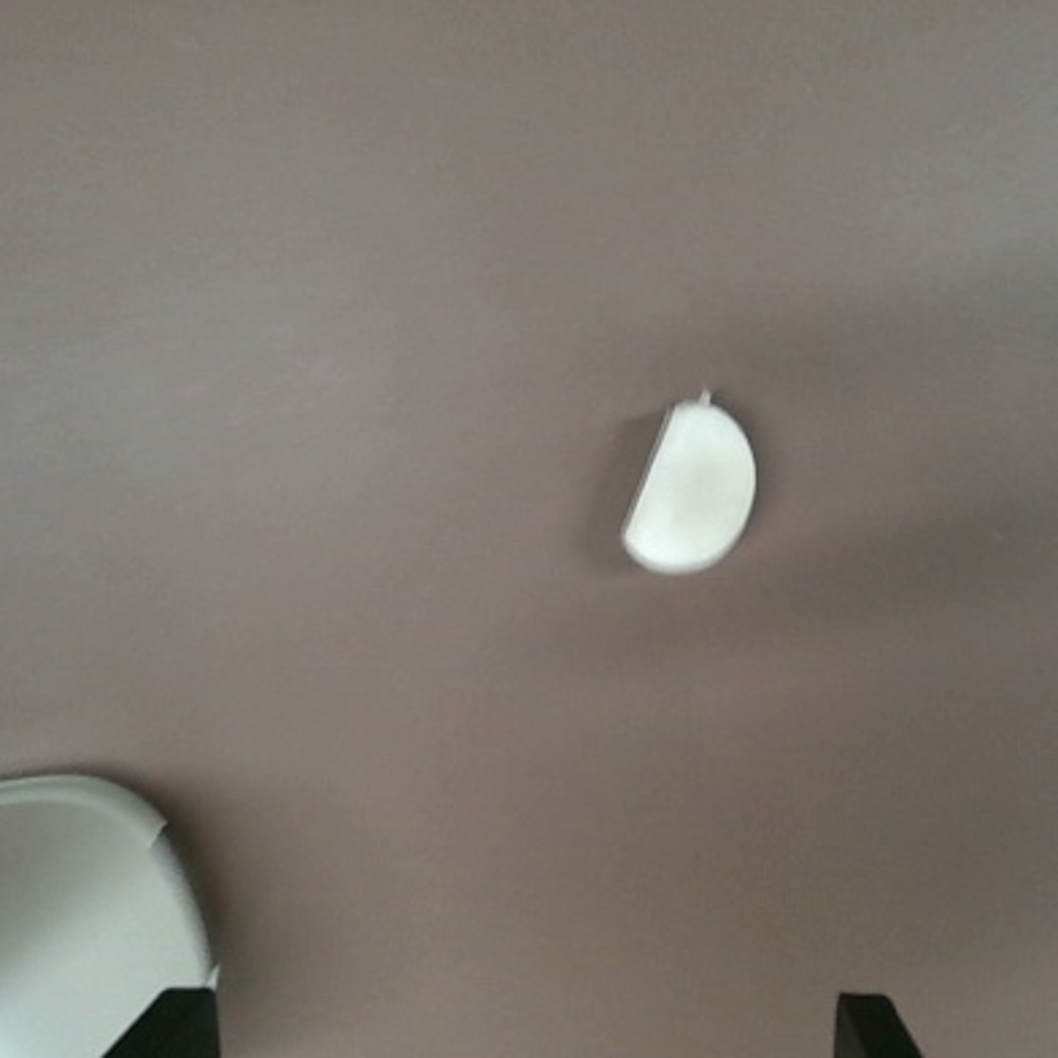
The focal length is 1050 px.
What would you say the width of the bun is?
Options: 0.043 m | 0.073 m
0.043 m

Could you tell me how long the bun is in the real world?
Options: 0.107 m | 0.294 m | 0.064 m | 0.177 m
0.064 m

What's the depth of the bun in this frame?
Options: 0.385 m | 0.780 m | 0.270 m | 0.548 m
0.385 m

